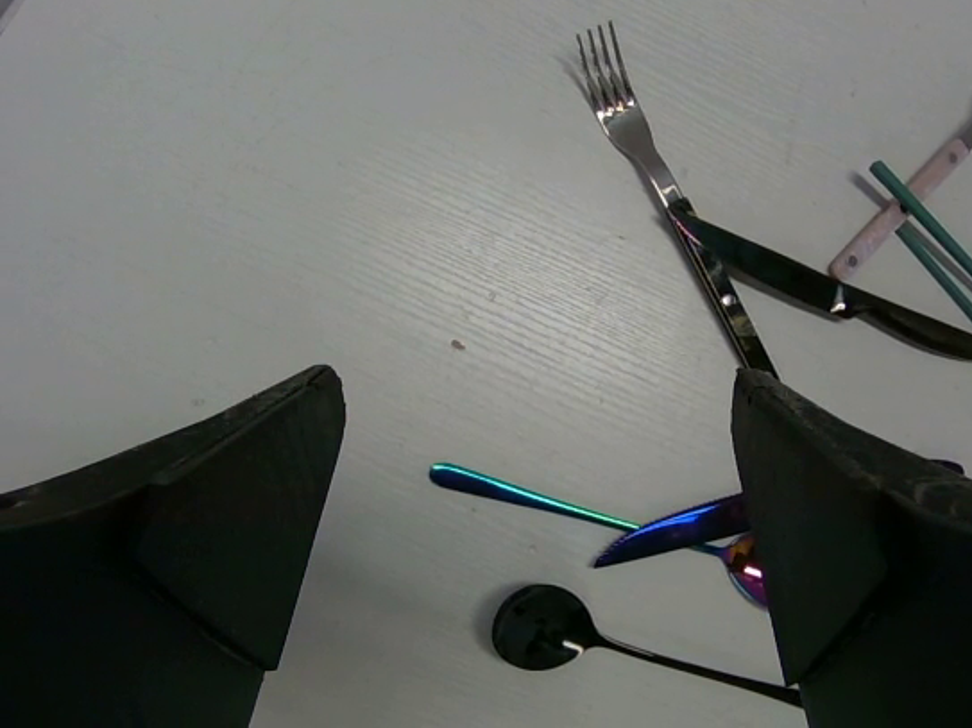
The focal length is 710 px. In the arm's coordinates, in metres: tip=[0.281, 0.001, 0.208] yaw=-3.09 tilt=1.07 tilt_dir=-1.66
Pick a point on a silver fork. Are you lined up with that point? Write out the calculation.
Silver fork: at (622, 120)
Where the gripper would land if it went straight down: (449, 407)
Error right in the picture ≈ 0.086 m
Error up in the picture ≈ 0.152 m
Picture right, in the arm's axes = (cos(yaw), sin(yaw)) = (cos(-3.09), sin(-3.09)) = (-0.999, -0.052)
Picture up, in the arm's axes = (-sin(yaw), cos(yaw)) = (0.052, -0.999)
Move = error right × picture right + error up × picture up = 0.086 × (-0.999, -0.052) + 0.152 × (0.052, -0.999) = (-0.078, -0.156) m
New position = tip + move = (0.281, 0.001) + (-0.078, -0.156) = (0.203, -0.155) m
Length of the move = √((-0.078)² + (-0.156)²) = 0.174 m
Lined up (within 0.02 m)? 0.174 ≥ 0.02, so no
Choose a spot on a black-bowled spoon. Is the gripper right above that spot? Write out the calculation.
Black-bowled spoon: at (543, 628)
Where the gripper would land if it went straight down: (449, 407)
Error right in the picture ≈ 0.044 m
Error up in the picture ≈ -0.101 m
Picture right, in the arm's axes = (cos(yaw), sin(yaw)) = (cos(-3.09), sin(-3.09)) = (-0.999, -0.052)
Picture up, in the arm's axes = (-sin(yaw), cos(yaw)) = (0.052, -0.999)
Move = error right × picture right + error up × picture up = 0.044 × (-0.999, -0.052) + (-0.101) × (0.052, -0.999) = (-0.049, 0.099) m
New position = tip + move = (0.281, 0.001) + (-0.049, 0.099) = (0.232, 0.100) m
Length of the move = √((-0.049)² + 0.099²) = 0.110 m
Lined up (within 0.02 m)? 0.110 ≥ 0.02, so no
